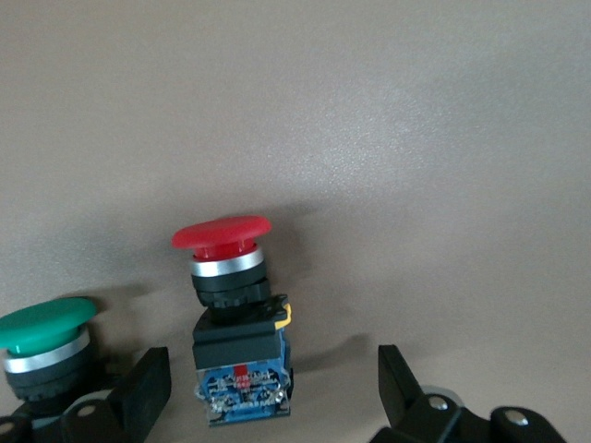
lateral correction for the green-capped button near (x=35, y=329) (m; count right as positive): -0.089
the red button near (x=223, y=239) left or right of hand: left
